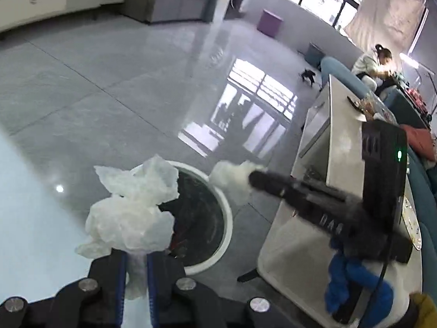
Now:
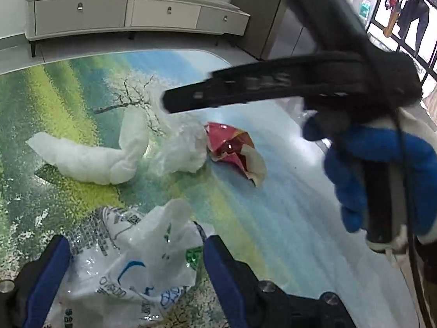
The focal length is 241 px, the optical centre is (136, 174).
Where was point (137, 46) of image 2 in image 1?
[7, 46]
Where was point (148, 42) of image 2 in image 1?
[19, 38]
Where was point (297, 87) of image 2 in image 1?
moved
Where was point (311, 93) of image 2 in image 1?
moved
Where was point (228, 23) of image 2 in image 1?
out of view
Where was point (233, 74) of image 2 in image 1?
moved
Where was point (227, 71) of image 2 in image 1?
moved
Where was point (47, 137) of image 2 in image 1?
out of view
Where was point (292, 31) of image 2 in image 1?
out of view
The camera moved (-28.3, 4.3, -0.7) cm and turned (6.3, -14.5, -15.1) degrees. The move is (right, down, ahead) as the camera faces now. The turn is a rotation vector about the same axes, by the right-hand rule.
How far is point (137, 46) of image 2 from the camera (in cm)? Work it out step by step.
Same point in image 1: (7, 46)
Lens distortion: too large to triangulate
Depth by eye ~ 149.0 cm
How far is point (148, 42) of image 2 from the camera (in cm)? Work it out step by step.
Same point in image 1: (19, 38)
Lens distortion: too large to triangulate
Depth by eye ~ 156.4 cm
